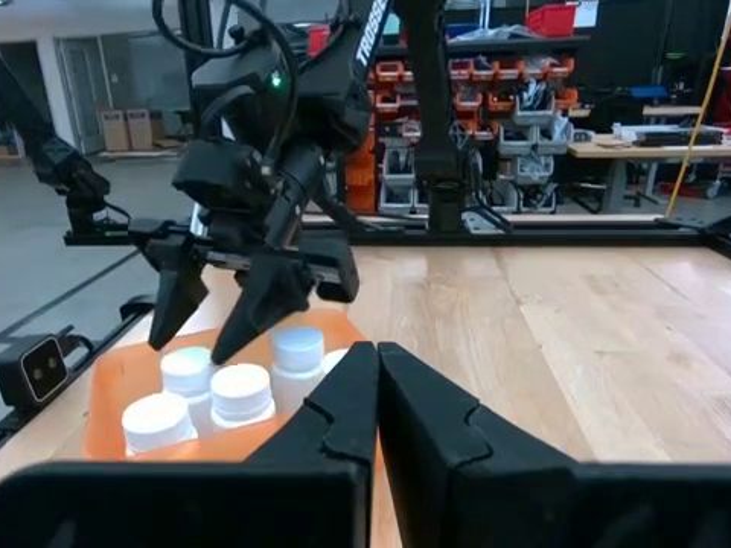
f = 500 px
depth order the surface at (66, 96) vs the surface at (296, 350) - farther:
The surface at (66, 96).
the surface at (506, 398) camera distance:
396mm.
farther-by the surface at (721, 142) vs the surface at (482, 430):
1978mm.
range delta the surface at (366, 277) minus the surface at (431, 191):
-106mm.
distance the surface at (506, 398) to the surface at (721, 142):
2177mm.
